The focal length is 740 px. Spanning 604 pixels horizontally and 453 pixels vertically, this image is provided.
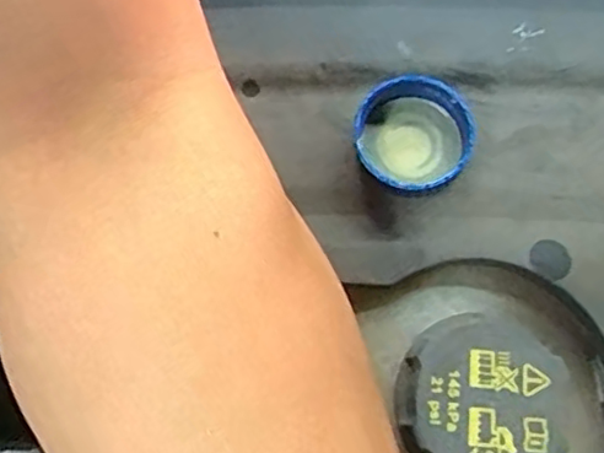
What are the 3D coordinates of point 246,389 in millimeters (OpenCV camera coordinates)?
(-15, 44, 209)

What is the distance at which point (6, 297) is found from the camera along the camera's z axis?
0.222 m

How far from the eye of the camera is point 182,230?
20.7cm

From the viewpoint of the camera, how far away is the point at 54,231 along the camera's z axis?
8.32 inches

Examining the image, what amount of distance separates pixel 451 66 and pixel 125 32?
0.462 feet

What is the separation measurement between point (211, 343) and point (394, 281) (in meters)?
0.099

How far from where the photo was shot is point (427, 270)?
284 millimetres

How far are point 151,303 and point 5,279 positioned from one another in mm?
47

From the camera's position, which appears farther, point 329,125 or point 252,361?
point 329,125

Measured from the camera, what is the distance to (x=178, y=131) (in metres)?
0.212

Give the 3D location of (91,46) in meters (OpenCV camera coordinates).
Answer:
(-0.056, -0.048, 0.196)

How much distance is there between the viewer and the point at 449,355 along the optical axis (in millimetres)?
260

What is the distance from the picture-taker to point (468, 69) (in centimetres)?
28.9

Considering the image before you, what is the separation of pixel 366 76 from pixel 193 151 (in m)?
0.105

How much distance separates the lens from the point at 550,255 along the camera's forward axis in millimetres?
277

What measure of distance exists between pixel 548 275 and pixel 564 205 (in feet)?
0.092

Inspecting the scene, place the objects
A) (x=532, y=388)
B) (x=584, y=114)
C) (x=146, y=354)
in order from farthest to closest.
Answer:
(x=584, y=114) → (x=532, y=388) → (x=146, y=354)

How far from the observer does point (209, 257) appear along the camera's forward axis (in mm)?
207

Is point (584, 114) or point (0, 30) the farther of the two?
point (584, 114)

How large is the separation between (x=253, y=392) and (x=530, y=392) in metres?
0.105

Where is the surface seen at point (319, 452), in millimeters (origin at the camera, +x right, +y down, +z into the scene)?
(5, 63, 217)

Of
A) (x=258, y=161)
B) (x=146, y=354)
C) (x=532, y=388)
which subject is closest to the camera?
(x=146, y=354)

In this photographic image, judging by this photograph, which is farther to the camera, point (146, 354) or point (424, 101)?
point (424, 101)
